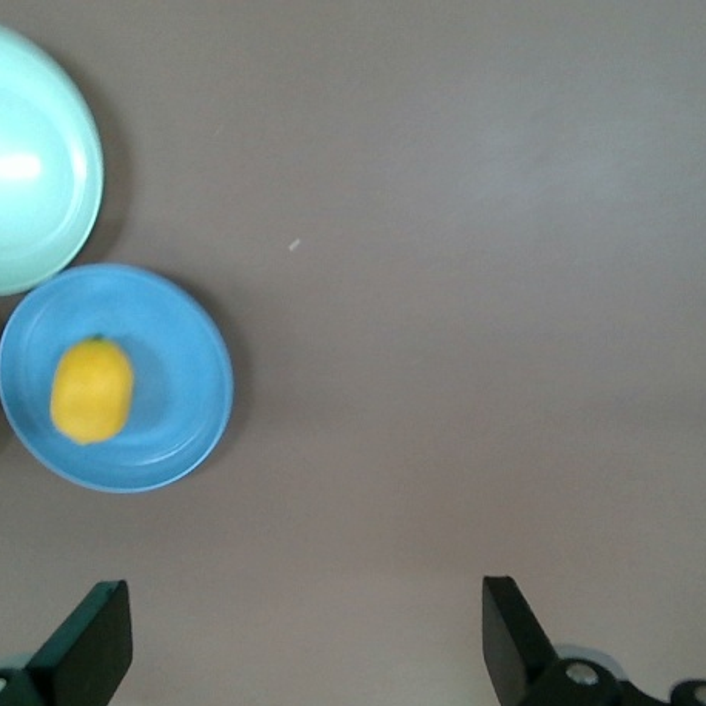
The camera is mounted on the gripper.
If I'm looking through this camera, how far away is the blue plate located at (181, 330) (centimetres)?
50.3 centimetres
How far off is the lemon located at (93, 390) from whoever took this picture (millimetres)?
466 millimetres
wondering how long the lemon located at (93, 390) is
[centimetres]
8.8 centimetres
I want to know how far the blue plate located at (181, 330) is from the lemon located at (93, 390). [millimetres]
86 millimetres
